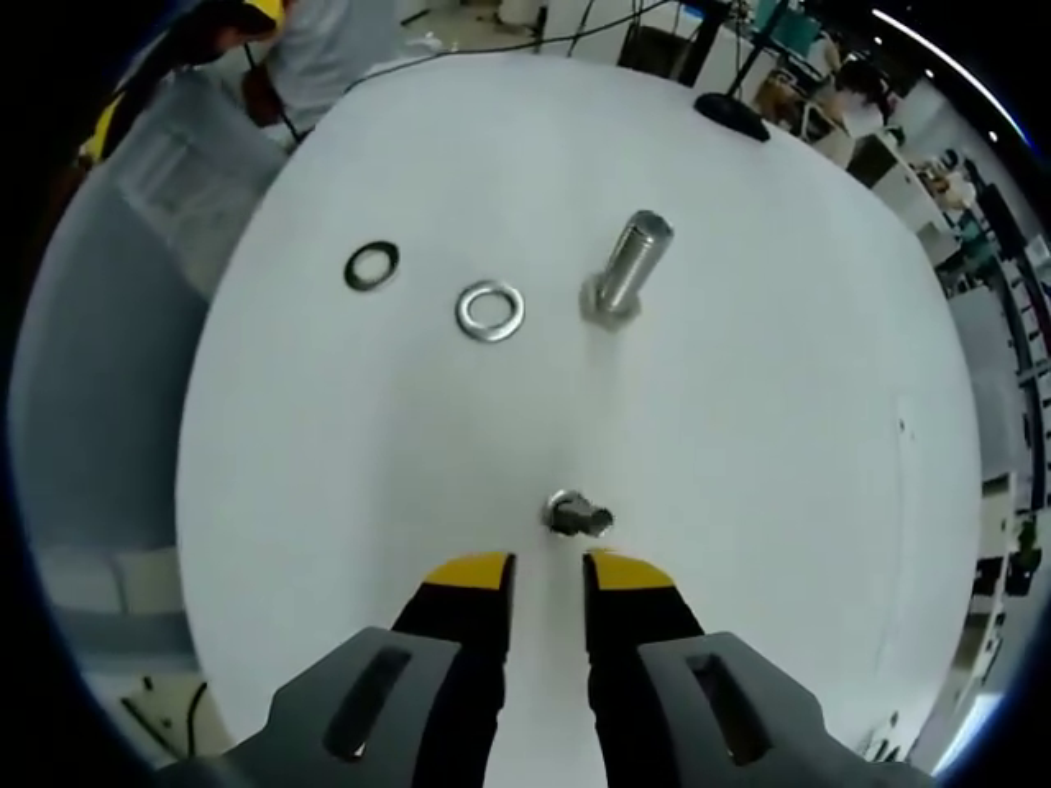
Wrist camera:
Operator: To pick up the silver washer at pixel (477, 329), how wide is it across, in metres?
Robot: 0.033 m
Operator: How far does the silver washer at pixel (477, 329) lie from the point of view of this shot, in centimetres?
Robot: 16.6 cm
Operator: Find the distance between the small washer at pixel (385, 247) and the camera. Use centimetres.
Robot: 17.5 cm
